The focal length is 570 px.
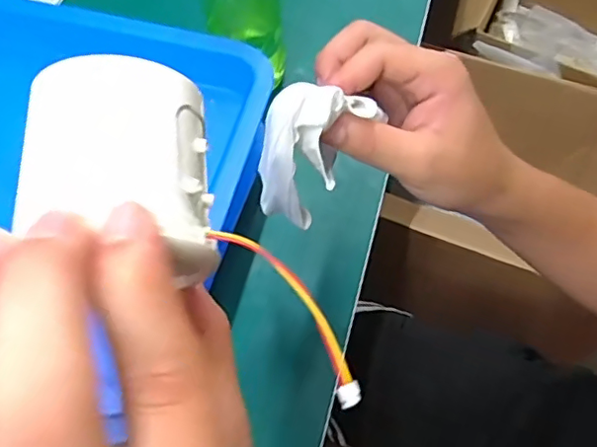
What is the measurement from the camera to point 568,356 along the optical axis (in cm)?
73.1

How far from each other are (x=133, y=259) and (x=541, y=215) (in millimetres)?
271

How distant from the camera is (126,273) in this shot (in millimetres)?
123

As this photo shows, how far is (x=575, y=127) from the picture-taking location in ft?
3.066

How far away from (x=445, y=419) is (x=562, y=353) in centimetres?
25.2

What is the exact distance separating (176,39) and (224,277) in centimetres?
18.1

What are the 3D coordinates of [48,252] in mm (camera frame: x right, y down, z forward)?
(-50, 6, 115)

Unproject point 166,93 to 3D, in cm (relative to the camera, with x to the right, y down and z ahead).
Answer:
(-3.7, -3.7, 16.0)

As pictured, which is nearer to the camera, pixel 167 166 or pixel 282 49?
pixel 167 166

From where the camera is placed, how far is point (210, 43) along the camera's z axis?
407 millimetres

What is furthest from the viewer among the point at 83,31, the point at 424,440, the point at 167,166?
the point at 424,440

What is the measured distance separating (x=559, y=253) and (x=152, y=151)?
28.7 cm

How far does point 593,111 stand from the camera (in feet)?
2.992

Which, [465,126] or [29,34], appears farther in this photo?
[29,34]

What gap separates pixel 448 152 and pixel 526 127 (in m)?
0.745

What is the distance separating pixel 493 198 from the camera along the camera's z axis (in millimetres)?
313

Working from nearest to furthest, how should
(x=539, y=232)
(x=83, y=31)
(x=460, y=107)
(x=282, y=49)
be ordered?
1. (x=460, y=107)
2. (x=539, y=232)
3. (x=83, y=31)
4. (x=282, y=49)

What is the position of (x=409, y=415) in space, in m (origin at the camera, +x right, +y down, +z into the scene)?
(0.112, 0.193, 0.588)

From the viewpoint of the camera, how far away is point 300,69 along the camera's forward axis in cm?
51.9

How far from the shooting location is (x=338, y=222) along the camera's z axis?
17.83 inches

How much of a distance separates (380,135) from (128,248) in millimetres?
182

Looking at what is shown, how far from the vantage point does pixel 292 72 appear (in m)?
0.519
